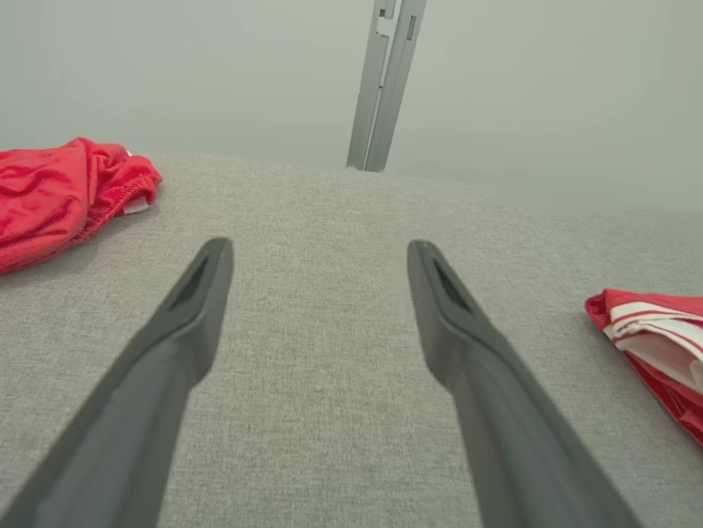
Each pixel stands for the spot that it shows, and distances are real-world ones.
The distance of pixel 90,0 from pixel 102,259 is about 0.557 metres.
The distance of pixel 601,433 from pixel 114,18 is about 0.775 metres.
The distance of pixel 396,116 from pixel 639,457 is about 0.621 metres.
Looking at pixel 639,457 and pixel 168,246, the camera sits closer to pixel 639,457.
